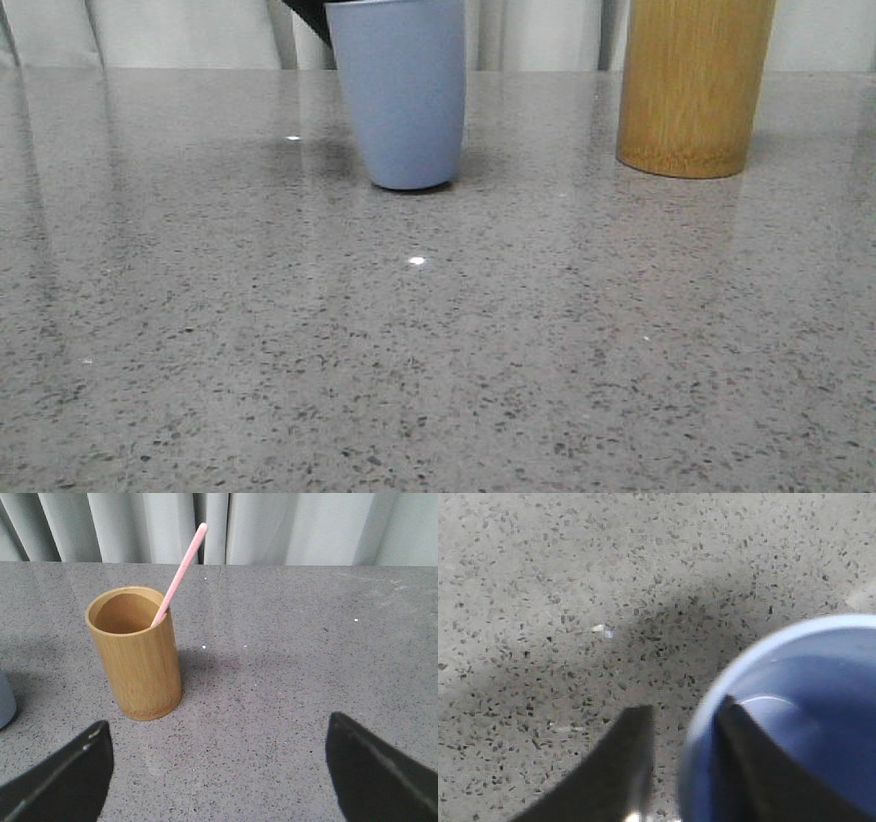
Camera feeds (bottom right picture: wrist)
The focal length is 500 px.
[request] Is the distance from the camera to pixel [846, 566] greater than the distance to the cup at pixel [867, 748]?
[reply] Yes.
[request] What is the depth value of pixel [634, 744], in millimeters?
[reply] 98 millimeters.
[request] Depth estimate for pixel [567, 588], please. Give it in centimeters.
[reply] 20.7 centimeters.
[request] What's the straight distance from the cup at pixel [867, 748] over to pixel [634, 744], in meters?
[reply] 0.099 meters.
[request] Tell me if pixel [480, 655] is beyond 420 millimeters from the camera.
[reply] No.
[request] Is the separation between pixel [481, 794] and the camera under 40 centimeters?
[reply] Yes.
